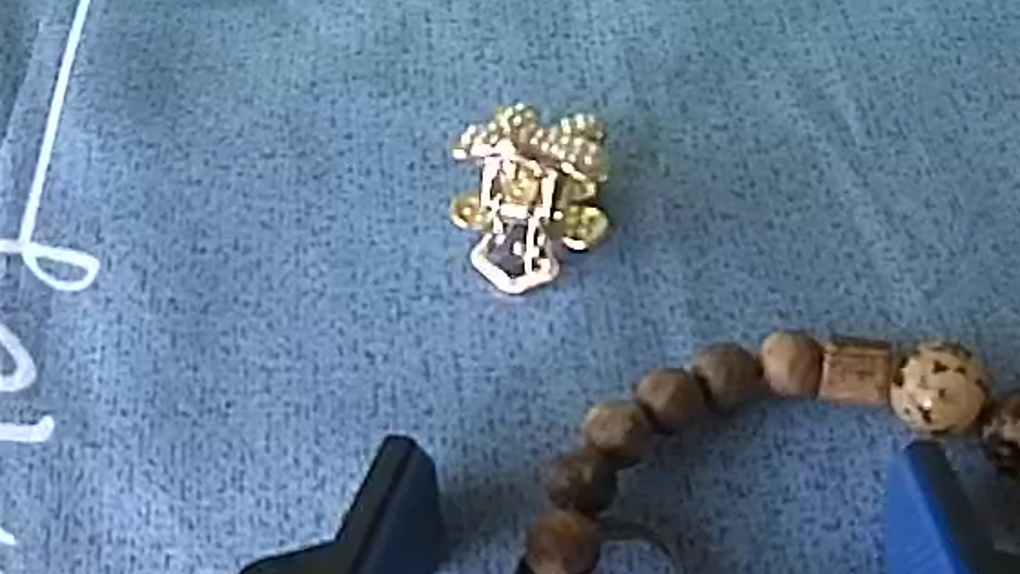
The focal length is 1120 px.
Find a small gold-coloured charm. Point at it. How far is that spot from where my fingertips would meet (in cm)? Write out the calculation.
Where the fingertips would meet: pixel (649, 477), depth ≈ 13.1 cm
Small gold-coloured charm: pixel (538, 199), depth ≈ 14.1 cm
Ahead = object depth - fingertip depth = 14.1 - 13.1 = 1.0 cm
Right of the fingertips ≈ -1.4 cm
Down from the fingertips ≈ -3.3 cm
Total distance = √(ahead² + right² + down²) = √(1.0² + (-1.4)² + (-3.3)²) = 3.7 cm
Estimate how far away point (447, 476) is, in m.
0.129
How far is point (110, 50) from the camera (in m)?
0.174
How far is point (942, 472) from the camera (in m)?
0.109
